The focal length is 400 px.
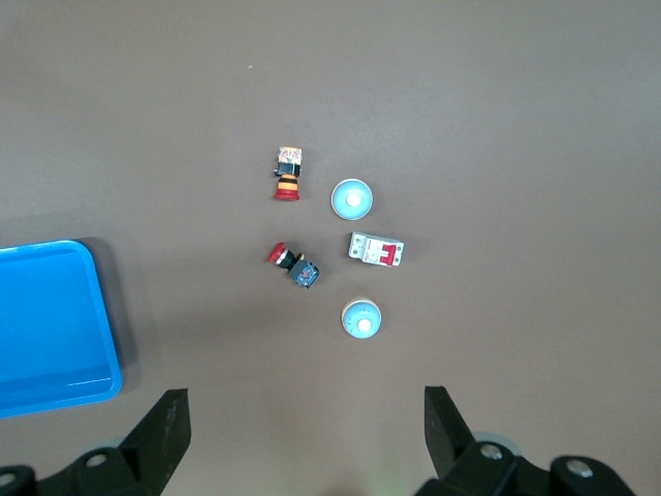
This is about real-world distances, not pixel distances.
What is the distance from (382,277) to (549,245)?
0.285 metres

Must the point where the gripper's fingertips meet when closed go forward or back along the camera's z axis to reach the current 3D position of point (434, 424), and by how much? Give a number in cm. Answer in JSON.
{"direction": "back", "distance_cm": 3.0}

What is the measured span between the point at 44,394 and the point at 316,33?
2.340 ft

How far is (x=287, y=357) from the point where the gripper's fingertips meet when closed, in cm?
52.4

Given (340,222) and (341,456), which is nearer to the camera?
(340,222)

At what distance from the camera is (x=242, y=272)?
642mm

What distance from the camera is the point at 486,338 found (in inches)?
26.85

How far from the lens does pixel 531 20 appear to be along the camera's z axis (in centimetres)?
60.2

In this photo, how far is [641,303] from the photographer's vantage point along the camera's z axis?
0.686 m

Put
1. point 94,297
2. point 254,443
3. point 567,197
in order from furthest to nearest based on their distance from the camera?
point 254,443
point 567,197
point 94,297

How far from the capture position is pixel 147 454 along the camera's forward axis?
0.116 m

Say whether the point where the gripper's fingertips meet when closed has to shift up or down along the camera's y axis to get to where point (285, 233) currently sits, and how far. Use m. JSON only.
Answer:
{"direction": "up", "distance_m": 0.086}

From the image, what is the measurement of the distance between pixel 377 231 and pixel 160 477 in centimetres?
54.6

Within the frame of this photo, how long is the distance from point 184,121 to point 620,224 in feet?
2.373

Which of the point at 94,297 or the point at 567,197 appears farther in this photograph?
the point at 567,197

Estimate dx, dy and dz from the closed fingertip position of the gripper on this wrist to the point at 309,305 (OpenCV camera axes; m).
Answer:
(-0.028, 0.032, 0.494)

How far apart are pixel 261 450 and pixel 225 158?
499 millimetres

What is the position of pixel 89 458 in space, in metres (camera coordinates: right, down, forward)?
(-0.063, 0.054, 0.103)

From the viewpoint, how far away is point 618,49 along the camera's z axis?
2.018 ft

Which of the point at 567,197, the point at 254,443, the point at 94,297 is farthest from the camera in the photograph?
the point at 254,443

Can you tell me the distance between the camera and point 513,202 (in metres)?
0.646

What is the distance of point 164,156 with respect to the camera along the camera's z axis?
0.608 meters

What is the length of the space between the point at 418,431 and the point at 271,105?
601 millimetres

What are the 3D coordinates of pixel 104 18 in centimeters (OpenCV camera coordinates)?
(-33.0, -33.5, 57.3)

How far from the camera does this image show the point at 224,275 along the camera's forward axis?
2.105 ft

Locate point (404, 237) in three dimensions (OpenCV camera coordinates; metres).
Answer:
(0.116, -0.020, 0.647)

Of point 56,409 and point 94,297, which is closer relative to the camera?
point 94,297
